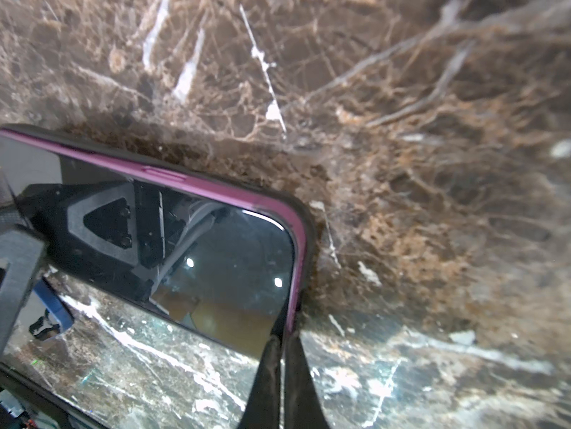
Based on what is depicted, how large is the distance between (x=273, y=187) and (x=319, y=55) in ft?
0.13

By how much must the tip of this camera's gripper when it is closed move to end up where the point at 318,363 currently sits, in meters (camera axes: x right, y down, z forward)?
(0.017, 0.013, 0.013)

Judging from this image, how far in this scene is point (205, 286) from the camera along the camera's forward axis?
0.317 ft

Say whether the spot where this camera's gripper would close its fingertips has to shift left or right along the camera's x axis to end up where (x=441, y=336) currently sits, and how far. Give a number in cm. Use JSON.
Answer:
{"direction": "right", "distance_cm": 5.6}

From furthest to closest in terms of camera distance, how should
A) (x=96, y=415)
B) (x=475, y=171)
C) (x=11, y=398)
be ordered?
(x=11, y=398)
(x=96, y=415)
(x=475, y=171)

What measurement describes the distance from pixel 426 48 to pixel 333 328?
0.300ft

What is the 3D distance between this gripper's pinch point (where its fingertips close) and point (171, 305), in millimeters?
53

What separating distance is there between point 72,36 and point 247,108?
7.9 cm

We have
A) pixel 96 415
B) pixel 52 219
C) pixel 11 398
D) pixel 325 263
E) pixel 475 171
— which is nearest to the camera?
pixel 475 171

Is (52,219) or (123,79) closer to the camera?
(123,79)

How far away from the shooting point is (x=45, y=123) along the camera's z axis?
0.379 feet

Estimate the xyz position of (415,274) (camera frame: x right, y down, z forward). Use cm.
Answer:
(4.2, 1.8, 7.9)

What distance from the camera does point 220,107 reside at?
82 millimetres

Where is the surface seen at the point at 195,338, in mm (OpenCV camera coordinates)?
(-50, 65, 134)

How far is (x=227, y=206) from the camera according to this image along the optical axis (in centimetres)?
7.8

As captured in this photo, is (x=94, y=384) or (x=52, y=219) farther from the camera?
(x=94, y=384)

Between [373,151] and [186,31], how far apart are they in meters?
0.07

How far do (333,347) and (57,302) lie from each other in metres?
0.20

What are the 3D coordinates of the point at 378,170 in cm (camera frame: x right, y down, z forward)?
(2.8, -1.2, 7.2)

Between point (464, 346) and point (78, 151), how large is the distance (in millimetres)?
154

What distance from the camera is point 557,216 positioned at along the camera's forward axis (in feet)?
0.20

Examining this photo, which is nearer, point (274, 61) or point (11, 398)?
point (274, 61)

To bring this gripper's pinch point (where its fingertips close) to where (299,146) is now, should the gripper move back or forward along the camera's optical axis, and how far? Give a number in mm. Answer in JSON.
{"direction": "back", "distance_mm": 17}

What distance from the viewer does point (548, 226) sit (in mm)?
63

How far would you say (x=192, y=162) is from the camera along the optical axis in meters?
0.09

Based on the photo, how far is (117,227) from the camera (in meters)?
0.10

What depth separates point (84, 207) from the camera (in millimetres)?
102
